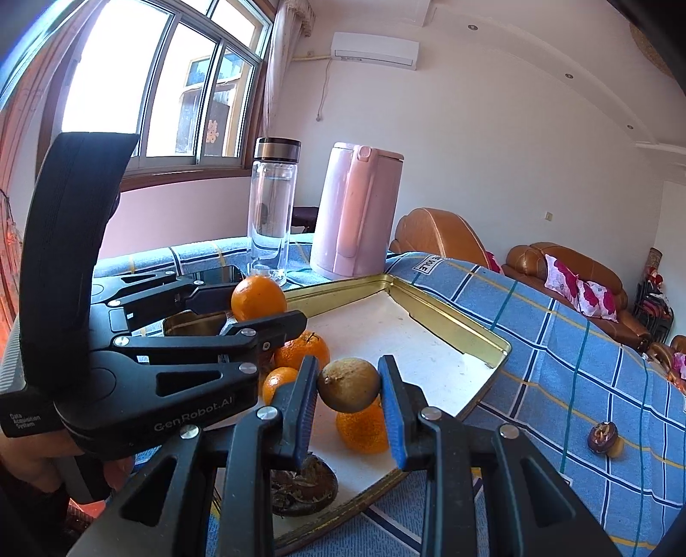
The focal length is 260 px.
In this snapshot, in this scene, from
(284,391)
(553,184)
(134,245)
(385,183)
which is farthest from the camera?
(553,184)

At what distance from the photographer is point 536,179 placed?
199.8 centimetres

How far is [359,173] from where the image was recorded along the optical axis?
0.32 m

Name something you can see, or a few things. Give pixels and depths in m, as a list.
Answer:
- brownish round fruit (349, 384): 0.103 m

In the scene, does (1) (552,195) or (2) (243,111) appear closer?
(2) (243,111)

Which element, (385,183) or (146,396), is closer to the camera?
(146,396)

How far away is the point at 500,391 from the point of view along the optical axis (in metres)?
0.24

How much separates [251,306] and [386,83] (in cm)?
265.0

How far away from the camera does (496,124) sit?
1857mm

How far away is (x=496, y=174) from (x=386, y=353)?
2.62m

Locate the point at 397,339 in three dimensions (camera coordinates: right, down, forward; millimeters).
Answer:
(59, 51, 296)

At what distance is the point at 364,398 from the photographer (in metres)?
0.10

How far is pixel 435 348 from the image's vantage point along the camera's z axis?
0.29 m

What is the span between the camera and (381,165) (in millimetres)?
357

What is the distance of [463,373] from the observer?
254mm

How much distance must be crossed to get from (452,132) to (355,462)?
8.698ft

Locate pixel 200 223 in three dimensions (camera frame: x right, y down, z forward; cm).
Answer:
(-94.0, -46.2, 147.8)

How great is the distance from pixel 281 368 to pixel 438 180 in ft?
8.18
